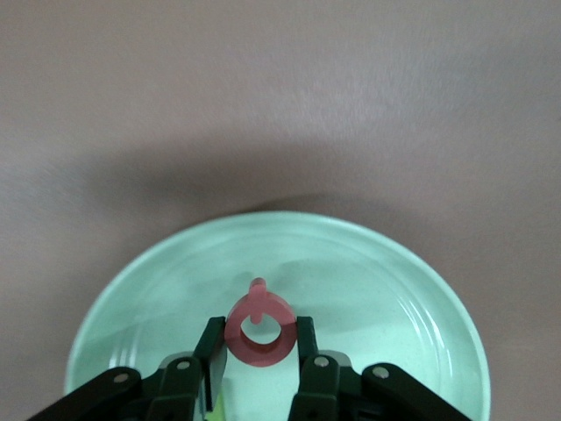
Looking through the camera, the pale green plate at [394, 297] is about 0.166 metres away.
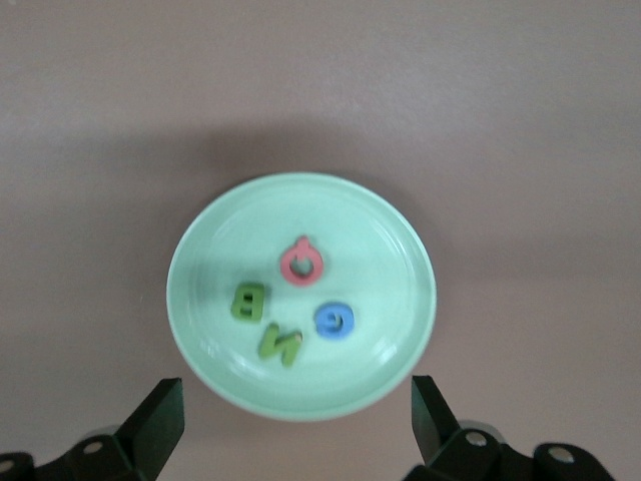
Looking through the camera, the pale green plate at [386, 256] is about 0.294 metres away.
